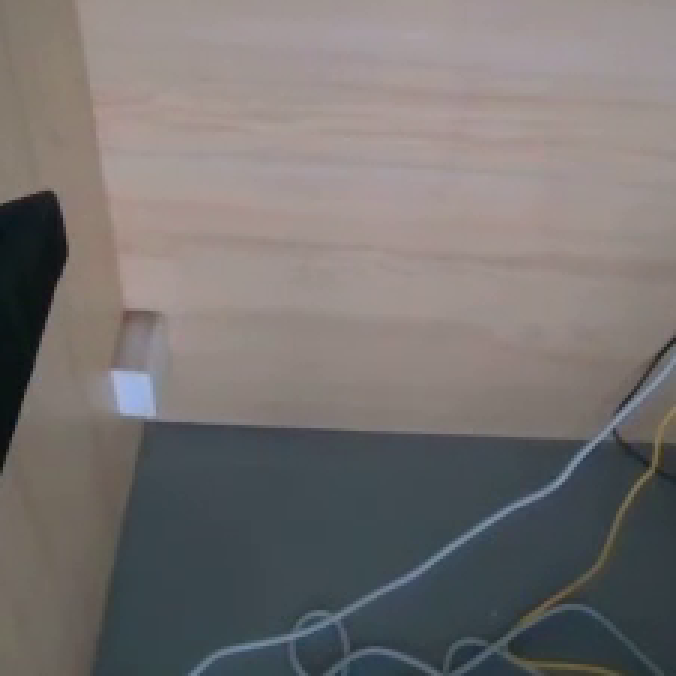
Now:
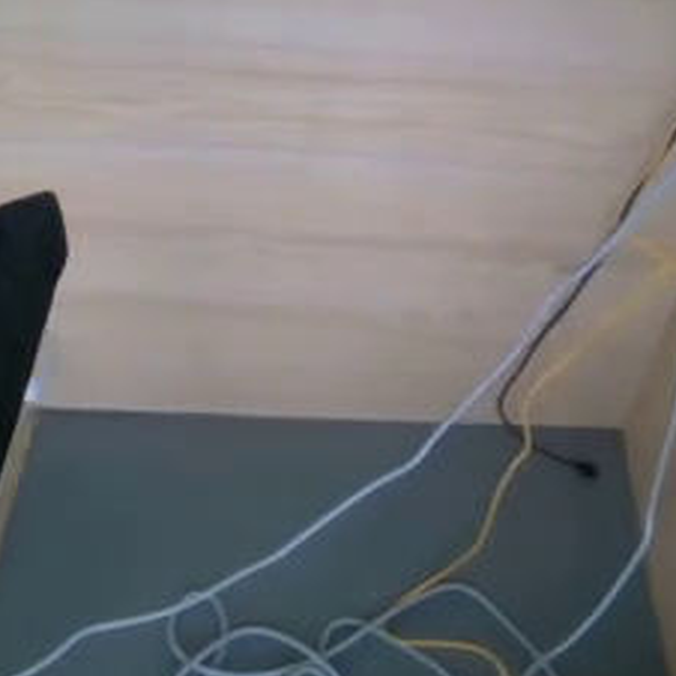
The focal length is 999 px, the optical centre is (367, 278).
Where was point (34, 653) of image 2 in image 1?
out of view
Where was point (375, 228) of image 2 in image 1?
[510, 247]
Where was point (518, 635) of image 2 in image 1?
[644, 658]
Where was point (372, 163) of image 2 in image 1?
[516, 181]
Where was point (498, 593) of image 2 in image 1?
[620, 614]
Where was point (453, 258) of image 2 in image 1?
[584, 276]
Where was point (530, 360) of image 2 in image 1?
[649, 377]
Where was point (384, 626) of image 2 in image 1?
[507, 647]
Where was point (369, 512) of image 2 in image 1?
[485, 531]
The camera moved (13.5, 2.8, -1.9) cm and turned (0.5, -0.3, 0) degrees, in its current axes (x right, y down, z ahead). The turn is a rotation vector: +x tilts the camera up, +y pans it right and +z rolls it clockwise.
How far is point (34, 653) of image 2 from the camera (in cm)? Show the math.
Same point in image 1: out of view, so can't triangulate
Estimated depth: about 103.1 cm
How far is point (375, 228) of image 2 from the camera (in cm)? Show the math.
Same point in image 1: (510, 247)
Lens distortion: small
With the camera's turn undone = (510, 247) rotated by (-0.5, 0.3, 0) degrees = (515, 256)
Shift in x = 515 - 375 = 140 px
Pixels from centre = 515 - 367 = 148 px
Depth = (focal length * move right - pixels from centre * move ahead) / shift = (999 * 13.5 - 148 * (-1.9)) / 140 = (13486.5 - (-281.2)) / 140 = 13767.7 / 140 = 98.3 cm
